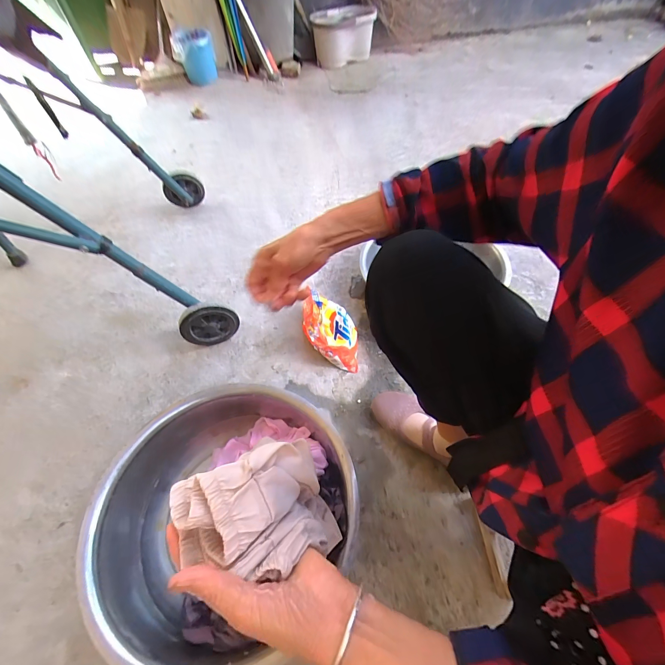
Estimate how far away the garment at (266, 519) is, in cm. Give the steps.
Edges: (171, 516), (334, 517)
True size ≈ 14.8 cm
Size in pixels = √((334 - 171)² + (517 - 516)²) = 163 px
Focal length ≈ 320 px
Distance from the camera = focal length · true size / size in pixels = 320 · 14.8 / 163 = 29.1 cm
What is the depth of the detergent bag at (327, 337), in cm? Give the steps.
Edges: (312, 290), (356, 372)
True size ≈ 22.6 cm
Size in pixels = √((356 - 312)² + (372 - 290)²) = 93 px
Distance from the camera = focal length · true size / size in pixels = 320 · 22.6 / 93 = 77.8 cm
